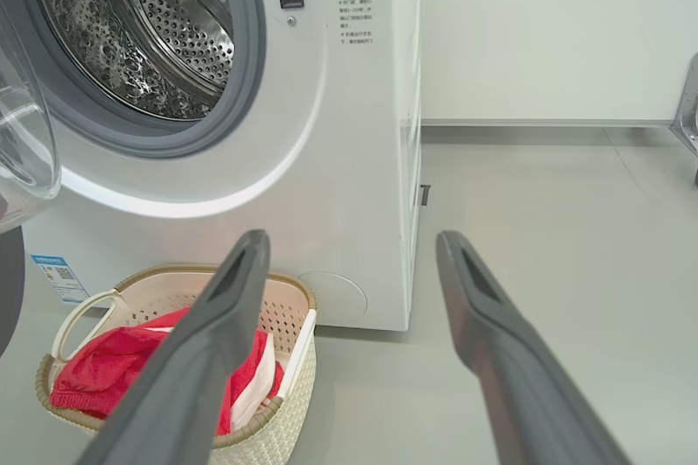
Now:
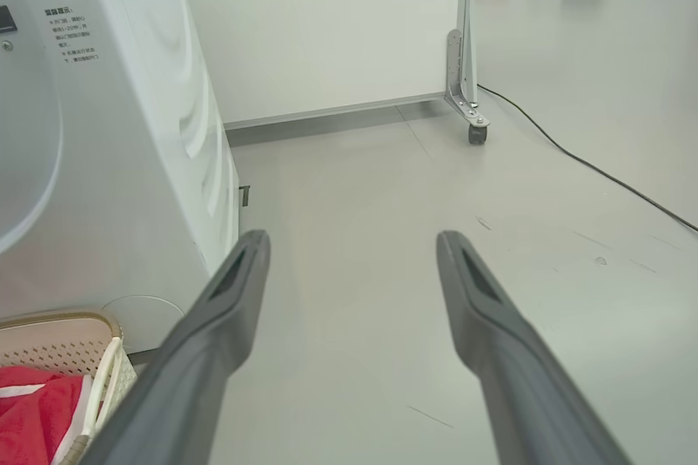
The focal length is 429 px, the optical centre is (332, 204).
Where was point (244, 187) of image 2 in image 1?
[424, 186]
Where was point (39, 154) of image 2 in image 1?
[287, 125]
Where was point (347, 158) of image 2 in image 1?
[540, 176]
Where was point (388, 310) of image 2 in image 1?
[579, 356]
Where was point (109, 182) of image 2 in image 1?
[343, 162]
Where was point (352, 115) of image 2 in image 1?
[549, 130]
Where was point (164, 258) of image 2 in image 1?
[367, 244]
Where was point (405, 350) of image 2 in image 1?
[596, 408]
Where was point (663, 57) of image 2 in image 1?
out of view
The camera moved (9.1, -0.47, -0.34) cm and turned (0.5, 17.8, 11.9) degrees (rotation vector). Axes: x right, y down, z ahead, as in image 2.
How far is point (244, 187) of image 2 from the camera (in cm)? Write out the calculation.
Match in image 1: (424, 186)
Lens distortion: small
With the camera's turn undone = (424, 186) rotated by (-0.5, -17.8, -11.9) degrees = (285, 185)
Shift in x = 285 - 244 = 41 px
Pixels from centre = 285 - 332 = -47 px
Depth = (focal length * move right - pixels from centre * move ahead) / shift = (429 * 9.1 - (-47) * (-0.34)) / 41 = (3903.9 - 15.98) / 41 = 3887.92 / 41 = 94.8 cm
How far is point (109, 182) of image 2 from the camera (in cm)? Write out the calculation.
Match in image 1: (343, 162)
Lens distortion: small
With the camera's turn undone = (343, 162) rotated by (-0.5, -17.8, -11.9) degrees = (198, 177)
Shift in x = 198 - 109 = 89 px
Pixels from centre = 198 - 332 = -134 px
Depth = (focal length * move right - pixels from centre * move ahead) / shift = (429 * 9.1 - (-134) * (-0.34)) / 89 = (3903.9 - 45.56) / 89 = 3858.34 / 89 = 43.4 cm
